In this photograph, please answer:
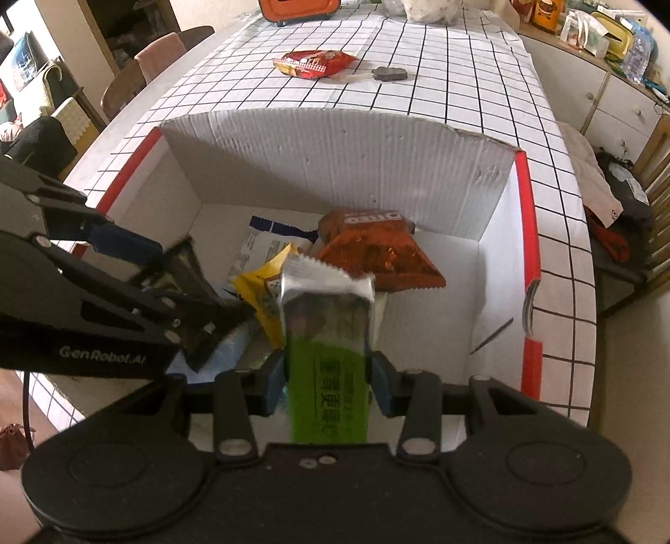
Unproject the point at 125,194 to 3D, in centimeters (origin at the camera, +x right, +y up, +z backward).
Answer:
(-15.7, 6.9, -19.6)

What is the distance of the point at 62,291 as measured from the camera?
0.069 metres

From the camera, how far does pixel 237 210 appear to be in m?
0.291

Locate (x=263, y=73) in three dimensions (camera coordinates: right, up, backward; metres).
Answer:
(-0.111, 0.358, -0.434)

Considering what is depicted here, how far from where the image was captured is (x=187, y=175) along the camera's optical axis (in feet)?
0.869

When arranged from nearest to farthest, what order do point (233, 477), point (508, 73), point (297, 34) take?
point (233, 477) → point (508, 73) → point (297, 34)

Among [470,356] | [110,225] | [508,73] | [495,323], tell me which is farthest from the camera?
[508,73]

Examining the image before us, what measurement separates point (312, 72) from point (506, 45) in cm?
47.3

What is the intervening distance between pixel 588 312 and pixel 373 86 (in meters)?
0.389

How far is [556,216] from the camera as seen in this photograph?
9.98 inches

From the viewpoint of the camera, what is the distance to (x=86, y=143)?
1398 millimetres

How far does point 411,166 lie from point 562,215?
0.634 feet

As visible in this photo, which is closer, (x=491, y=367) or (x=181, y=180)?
(x=491, y=367)

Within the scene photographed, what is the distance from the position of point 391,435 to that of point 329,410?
8.7cm

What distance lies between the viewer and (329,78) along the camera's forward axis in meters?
0.397

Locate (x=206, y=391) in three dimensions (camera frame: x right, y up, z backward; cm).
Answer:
(-3.6, -3.2, -8.3)

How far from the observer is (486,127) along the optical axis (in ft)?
1.046

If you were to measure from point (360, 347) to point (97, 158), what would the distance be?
559mm

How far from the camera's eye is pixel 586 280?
220mm

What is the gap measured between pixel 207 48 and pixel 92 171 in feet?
1.420

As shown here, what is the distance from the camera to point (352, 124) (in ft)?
0.610

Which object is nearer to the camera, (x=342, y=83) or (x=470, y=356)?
(x=470, y=356)
